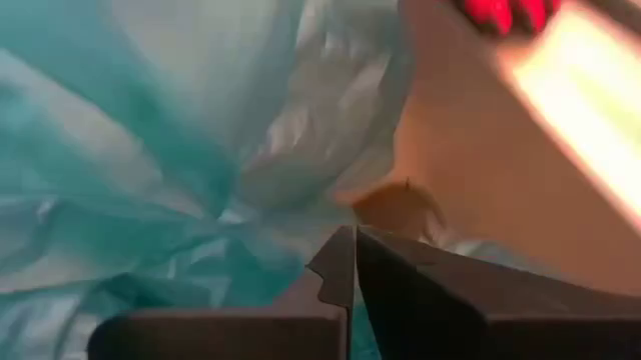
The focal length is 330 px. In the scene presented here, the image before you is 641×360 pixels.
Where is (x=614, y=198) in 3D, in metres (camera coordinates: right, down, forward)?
(0.259, 0.015, 0.284)

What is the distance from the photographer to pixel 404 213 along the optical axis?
340 mm

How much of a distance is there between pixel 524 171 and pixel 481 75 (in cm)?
11.7

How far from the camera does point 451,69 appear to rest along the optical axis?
1.205 feet

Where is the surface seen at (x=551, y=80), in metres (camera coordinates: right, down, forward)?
(0.236, -0.105, 0.330)

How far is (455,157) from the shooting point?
0.34 m

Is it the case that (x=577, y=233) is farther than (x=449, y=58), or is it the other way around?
(x=449, y=58)

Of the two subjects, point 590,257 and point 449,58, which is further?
point 449,58

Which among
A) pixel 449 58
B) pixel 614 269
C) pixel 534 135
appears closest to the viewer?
pixel 614 269

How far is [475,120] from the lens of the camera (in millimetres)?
344

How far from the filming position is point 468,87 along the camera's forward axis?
0.36 meters

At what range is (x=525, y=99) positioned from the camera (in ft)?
1.09

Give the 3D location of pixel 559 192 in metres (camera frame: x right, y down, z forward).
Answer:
(0.221, 0.010, 0.299)

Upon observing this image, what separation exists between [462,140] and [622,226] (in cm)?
15.3

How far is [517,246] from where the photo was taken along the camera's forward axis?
29.9 centimetres

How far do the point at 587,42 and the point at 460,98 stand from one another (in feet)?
0.43

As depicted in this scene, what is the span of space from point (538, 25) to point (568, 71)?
0.06 meters

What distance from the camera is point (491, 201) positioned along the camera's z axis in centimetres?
31.7

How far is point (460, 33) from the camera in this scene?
1.229 feet

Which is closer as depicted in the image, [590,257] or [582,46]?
[590,257]

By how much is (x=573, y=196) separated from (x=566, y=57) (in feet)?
0.49

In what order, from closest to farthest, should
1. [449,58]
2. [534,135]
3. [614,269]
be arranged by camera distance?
[614,269] → [534,135] → [449,58]

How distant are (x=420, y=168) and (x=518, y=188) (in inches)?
3.72
